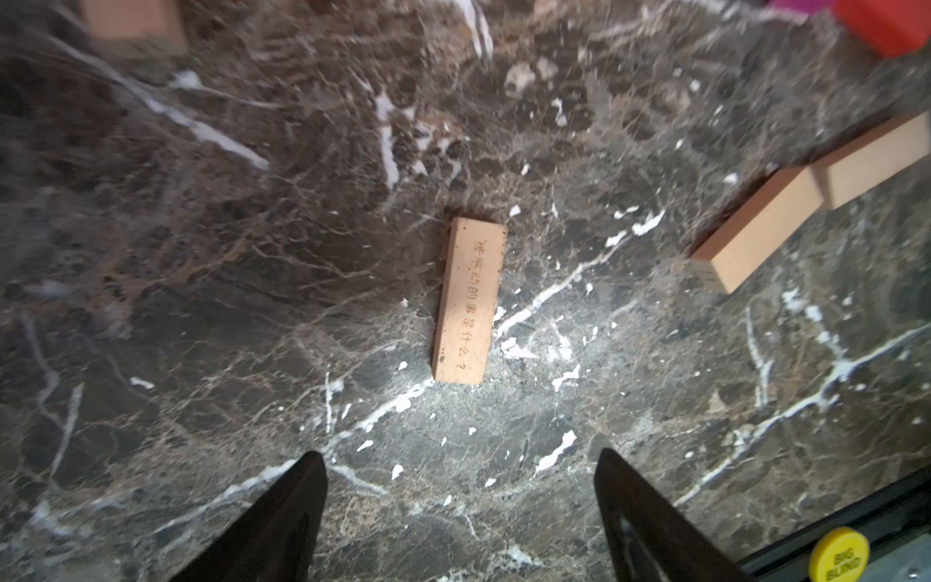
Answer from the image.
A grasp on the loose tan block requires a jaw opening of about three centimetres.
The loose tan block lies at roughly sixteen centimetres from the camera.
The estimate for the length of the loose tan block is eight centimetres.
